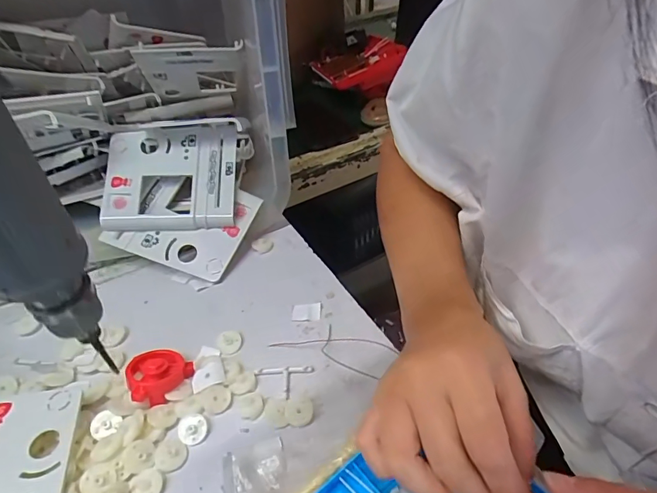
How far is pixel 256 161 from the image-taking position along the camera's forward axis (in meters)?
0.600

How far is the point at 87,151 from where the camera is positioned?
1.667 feet

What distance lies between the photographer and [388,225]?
0.383 m

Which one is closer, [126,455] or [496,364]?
[496,364]

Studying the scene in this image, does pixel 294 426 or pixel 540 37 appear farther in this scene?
pixel 294 426

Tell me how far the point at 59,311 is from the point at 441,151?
0.287 meters

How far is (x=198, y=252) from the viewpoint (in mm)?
481

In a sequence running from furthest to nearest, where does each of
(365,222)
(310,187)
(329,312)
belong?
(365,222)
(310,187)
(329,312)

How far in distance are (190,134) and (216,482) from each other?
0.359 metres

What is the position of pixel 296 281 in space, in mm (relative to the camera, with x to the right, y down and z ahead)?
(-35, 38, 473)

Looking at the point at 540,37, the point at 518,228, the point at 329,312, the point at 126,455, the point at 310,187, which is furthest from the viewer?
the point at 310,187

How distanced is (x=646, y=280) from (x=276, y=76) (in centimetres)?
35.0

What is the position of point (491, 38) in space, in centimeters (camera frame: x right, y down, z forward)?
(10.1, -12.8, 26.8)

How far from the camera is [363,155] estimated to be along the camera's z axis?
2.092 feet

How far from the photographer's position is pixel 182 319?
1.418 ft

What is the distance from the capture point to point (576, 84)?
0.771 ft

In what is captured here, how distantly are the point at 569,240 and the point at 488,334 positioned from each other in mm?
74

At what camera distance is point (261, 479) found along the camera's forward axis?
1.011 feet

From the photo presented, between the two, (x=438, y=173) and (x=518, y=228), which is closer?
(x=518, y=228)

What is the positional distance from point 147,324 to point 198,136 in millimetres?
216

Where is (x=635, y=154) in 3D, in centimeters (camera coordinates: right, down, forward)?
(15.6, -4.7, 22.2)

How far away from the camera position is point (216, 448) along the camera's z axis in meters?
0.340

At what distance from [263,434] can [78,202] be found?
1.168 feet
